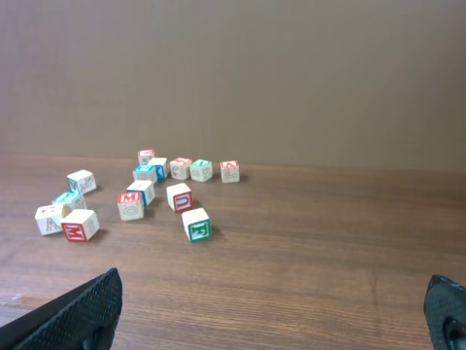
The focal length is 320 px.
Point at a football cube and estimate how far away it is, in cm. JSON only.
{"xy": [50, 213], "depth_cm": 42.0}
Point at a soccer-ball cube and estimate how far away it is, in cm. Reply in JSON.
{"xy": [128, 200], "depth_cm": 45.6}
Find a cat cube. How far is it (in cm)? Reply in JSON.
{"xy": [79, 224], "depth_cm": 40.5}
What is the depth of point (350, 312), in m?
0.312
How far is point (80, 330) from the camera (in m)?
0.076
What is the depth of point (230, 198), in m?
0.518
